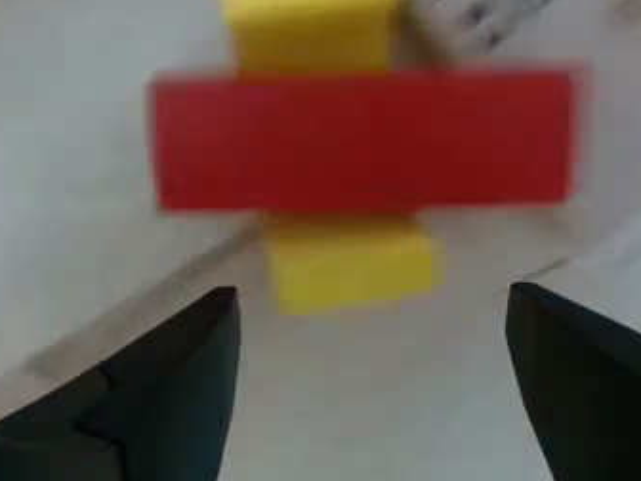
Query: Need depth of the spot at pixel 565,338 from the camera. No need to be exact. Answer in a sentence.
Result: It's roughly 86 millimetres from the lens.
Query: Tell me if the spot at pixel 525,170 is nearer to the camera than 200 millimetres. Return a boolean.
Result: True
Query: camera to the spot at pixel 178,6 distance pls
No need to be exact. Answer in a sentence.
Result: Its depth is about 124 millimetres.
